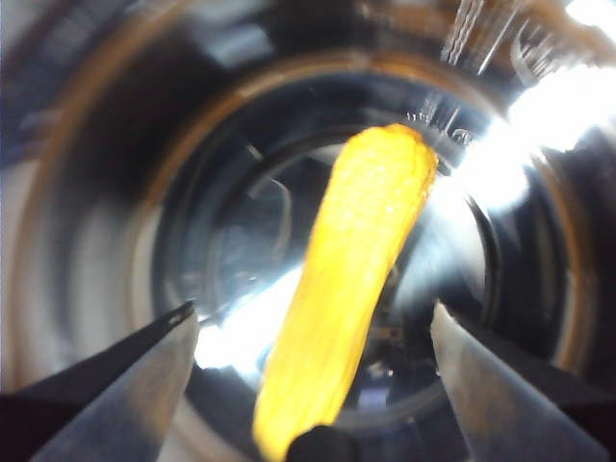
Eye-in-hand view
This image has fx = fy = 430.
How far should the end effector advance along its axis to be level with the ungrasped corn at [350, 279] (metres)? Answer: 0.019 m
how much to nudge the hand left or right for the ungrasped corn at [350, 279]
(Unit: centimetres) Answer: 1.2 cm to the right
